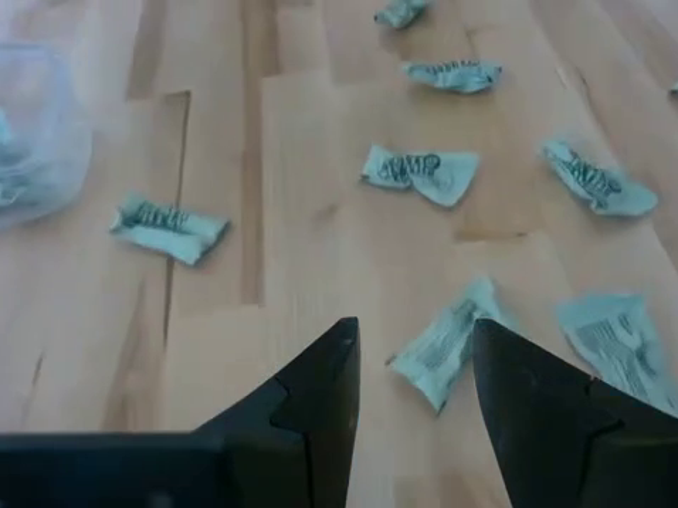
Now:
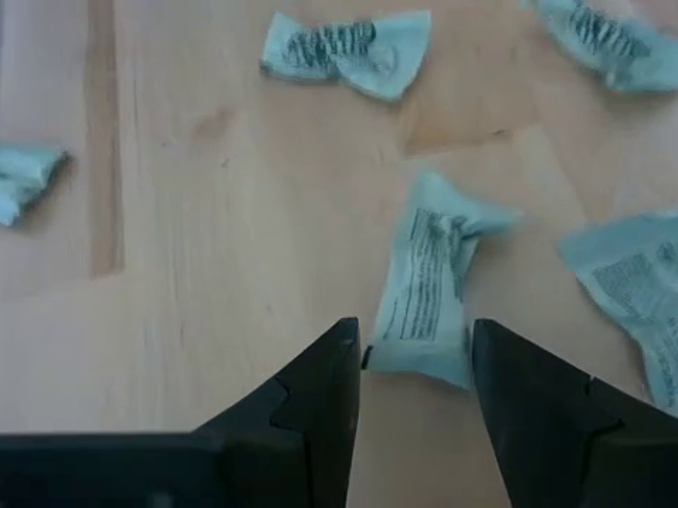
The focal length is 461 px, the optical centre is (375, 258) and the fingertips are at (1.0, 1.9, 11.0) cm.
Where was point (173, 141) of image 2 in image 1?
[299, 221]
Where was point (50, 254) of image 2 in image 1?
[215, 286]
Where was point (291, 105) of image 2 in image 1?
[380, 204]
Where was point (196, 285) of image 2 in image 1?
[311, 318]
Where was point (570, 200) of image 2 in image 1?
[563, 282]
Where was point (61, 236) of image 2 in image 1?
[223, 275]
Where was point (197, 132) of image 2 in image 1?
[316, 217]
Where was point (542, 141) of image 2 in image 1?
[547, 242]
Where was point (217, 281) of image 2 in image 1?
[325, 316]
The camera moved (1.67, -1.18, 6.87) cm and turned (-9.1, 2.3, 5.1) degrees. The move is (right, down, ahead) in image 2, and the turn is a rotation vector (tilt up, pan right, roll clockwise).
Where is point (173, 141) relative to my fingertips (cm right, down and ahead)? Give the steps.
Same point in image 1: (299, 221)
Lens distortion: small
Corrected for the turn = (299, 221) rotated by (9.1, -2.3, -5.1) degrees = (271, 153)
Disparity in x = 271 - 173 = 98 px
Pixels from centre = 271 - 375 = -104 px
Depth = (focal length * move right - pixels from centre * move ahead) / disparity = (461 * 1.67 - (-104) * 6.87) / 98 = (769.87 - (-714.48)) / 98 = 1484.35 / 98 = 15.1 cm
Right of the camera = (x - centre x) * depth / focal length = (173 - 375) * 15.1 / 461 = -6.6 cm
Down from the camera = (y - centre y) * depth / focal length = (141 - 258) * 15.1 / 461 = -3.8 cm
From the fingertips = (right, down, depth) - fingertips = (-6.6, -3.8, 15.1) - (1.0, 1.9, 11.0) = (-7.6, -5.7, 4.1) cm
Between the fingers? no
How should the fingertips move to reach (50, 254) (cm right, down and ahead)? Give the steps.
Same point in image 1: (215, 286)
Lens distortion: small
Corrected for the turn = (215, 286) rotated by (9.1, -2.3, -5.1) degrees = (194, 228)
Disparity in x = 194 - 50 = 144 px
Pixels from centre = 194 - 375 = -181 px
Depth = (focal length * move right - pixels from centre * move ahead) / disparity = (461 * 1.67 - (-181) * 6.87) / 144 = (769.87 - (-1243.47)) / 144 = 2013.34 / 144 = 14.0 cm
Right of the camera = (x - centre x) * depth / focal length = (50 - 375) * 14.0 / 461 = -9.9 cm
Down from the camera = (y - centre y) * depth / focal length = (254 - 258) * 14.0 / 461 = -0.1 cm
From the fingertips = (right, down, depth) - fingertips = (-9.9, -0.1, 14.0) - (1.0, 1.9, 11.0) = (-10.9, -2.0, 3.0) cm
Between the fingers? no
